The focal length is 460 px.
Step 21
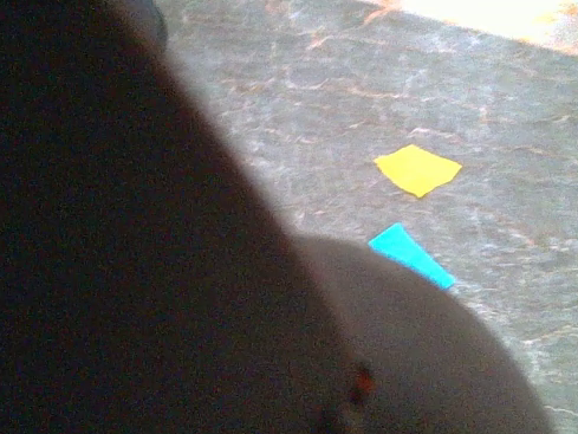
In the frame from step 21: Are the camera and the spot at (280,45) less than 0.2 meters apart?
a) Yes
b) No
b
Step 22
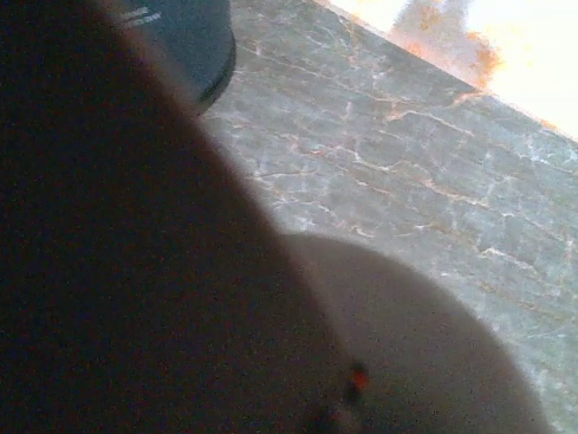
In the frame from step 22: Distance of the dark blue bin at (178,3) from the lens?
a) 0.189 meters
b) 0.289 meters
b
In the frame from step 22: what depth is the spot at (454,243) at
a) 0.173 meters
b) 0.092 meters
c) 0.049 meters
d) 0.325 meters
d
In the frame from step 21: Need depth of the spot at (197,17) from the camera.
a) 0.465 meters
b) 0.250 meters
a
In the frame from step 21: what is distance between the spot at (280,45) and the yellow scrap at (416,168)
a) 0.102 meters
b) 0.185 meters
b
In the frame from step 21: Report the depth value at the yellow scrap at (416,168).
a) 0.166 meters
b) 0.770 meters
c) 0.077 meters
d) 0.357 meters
d
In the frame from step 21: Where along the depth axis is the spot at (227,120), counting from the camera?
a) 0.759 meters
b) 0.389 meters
b
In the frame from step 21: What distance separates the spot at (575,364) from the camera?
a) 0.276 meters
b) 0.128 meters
a
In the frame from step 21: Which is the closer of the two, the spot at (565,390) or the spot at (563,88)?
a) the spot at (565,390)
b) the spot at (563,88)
a
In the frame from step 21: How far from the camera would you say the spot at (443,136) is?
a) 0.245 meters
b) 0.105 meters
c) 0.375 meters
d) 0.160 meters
c
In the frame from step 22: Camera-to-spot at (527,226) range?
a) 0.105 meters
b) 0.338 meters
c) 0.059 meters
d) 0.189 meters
b
